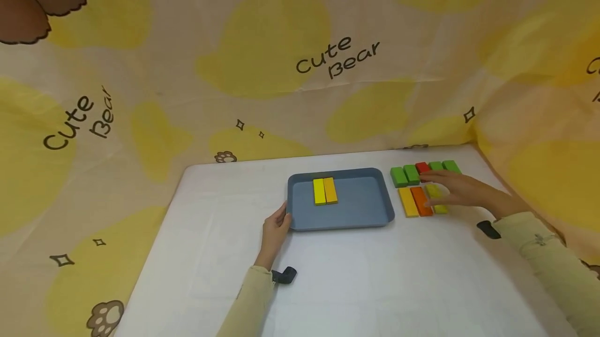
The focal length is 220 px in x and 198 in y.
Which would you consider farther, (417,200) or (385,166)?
(385,166)

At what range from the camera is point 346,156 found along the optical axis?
73.7cm

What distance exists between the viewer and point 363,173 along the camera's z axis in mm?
662

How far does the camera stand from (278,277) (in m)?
0.486

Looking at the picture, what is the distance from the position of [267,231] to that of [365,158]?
39.5 centimetres

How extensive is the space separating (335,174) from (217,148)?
1.301ft

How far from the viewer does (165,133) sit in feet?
2.065

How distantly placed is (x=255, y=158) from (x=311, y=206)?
11.46 inches

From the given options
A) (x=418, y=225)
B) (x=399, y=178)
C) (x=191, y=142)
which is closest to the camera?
(x=418, y=225)

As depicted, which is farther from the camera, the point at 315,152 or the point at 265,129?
the point at 315,152

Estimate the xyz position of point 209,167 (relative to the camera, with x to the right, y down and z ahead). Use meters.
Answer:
(-0.330, -0.004, 0.775)

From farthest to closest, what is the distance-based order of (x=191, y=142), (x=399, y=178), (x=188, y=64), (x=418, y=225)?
(x=191, y=142), (x=399, y=178), (x=418, y=225), (x=188, y=64)

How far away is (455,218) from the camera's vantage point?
0.556 meters

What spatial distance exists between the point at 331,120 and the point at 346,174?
0.185m

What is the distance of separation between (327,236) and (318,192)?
0.138m

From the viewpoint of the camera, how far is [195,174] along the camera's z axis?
0.763 meters

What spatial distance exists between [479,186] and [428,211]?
0.480 ft

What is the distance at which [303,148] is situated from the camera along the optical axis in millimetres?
728

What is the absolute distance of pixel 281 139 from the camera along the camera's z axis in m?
0.688

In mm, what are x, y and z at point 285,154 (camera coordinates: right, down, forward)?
(-61, -50, 756)

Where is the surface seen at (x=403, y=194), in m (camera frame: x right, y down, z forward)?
(0.275, 0.080, 0.608)

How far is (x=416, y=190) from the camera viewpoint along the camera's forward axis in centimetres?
61.2

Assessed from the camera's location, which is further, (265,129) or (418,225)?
(265,129)
